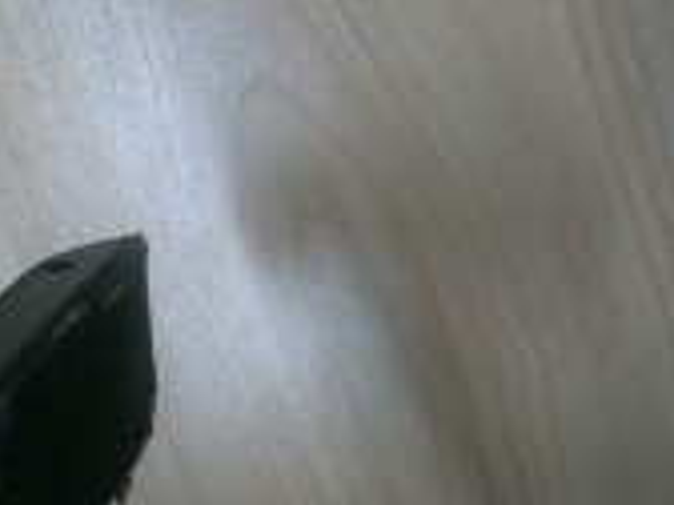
* **lens-to-spot at pixel (86, 98) distance:** 13.5 cm
* **range to the spot at pixel (194, 406):** 14.3 cm
* **depth at the spot at pixel (575, 382):** 13.6 cm
* **estimated depth of the spot at pixel (222, 222):** 13.7 cm
* **the spot at pixel (431, 494) distance to camera:** 14.2 cm
